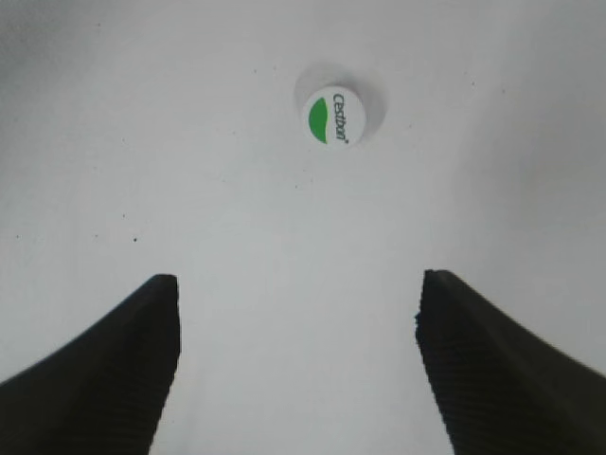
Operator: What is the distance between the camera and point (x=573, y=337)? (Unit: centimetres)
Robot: Roughly 23.2 cm
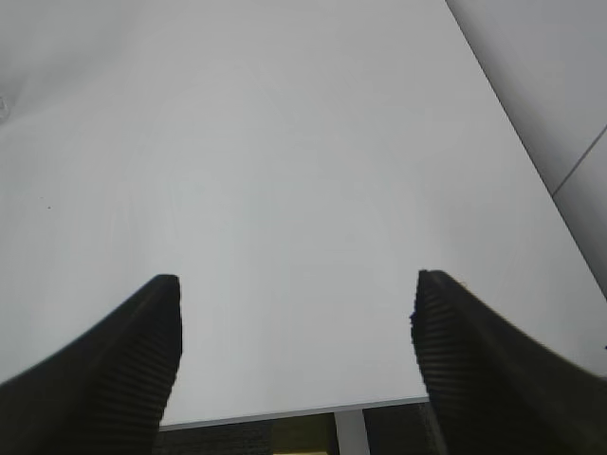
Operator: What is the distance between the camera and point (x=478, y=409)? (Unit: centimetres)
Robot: Roughly 8.5 cm
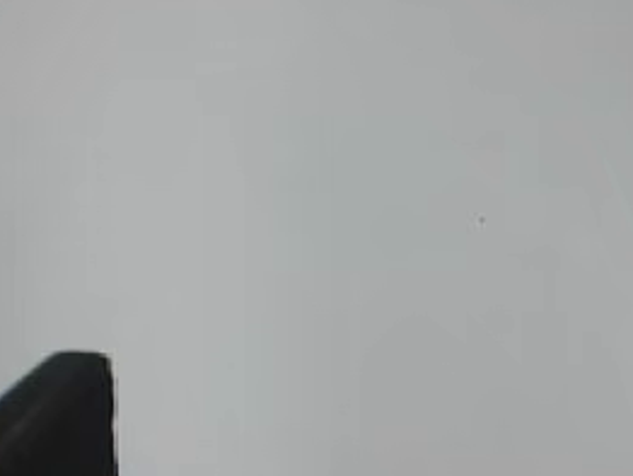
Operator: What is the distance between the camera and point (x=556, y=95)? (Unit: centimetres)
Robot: Roughly 43.8 cm
